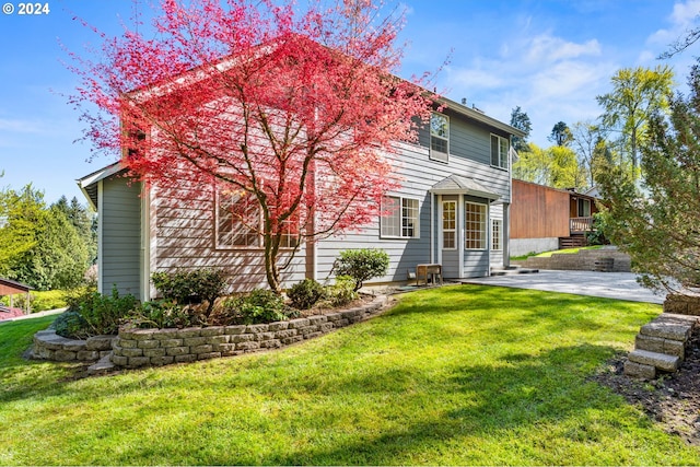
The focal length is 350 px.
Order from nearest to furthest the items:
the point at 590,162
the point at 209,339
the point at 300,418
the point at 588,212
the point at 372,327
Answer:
the point at 300,418 < the point at 209,339 < the point at 372,327 < the point at 588,212 < the point at 590,162

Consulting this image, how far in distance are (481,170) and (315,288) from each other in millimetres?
9260

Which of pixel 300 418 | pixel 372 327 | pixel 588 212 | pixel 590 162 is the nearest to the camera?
pixel 300 418

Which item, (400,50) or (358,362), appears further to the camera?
(400,50)

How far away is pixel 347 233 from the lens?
9.16 metres

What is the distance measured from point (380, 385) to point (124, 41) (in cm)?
542

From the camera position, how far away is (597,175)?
4.27 meters

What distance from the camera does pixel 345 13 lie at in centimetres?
531

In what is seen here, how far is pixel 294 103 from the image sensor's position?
17.5 ft

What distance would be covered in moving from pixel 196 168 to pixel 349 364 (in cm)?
393

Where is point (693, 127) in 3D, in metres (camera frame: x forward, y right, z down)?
(3.60, 3.53, -1.09)

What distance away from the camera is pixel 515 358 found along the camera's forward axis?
411cm

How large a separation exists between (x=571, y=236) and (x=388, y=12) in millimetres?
21984

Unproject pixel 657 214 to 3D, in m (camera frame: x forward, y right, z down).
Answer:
(3.76, 3.30, -0.20)

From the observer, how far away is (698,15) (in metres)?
6.11

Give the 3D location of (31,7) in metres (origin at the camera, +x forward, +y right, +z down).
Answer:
(6.15, -5.58, -3.96)

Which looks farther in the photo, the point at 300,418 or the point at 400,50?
the point at 400,50

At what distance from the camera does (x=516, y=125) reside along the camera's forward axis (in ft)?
153

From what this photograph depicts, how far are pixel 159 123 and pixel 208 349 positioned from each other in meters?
3.27

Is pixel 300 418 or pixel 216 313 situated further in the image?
pixel 216 313

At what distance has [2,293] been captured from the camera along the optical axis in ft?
58.1

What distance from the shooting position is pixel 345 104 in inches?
209

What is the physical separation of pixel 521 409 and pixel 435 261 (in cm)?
823
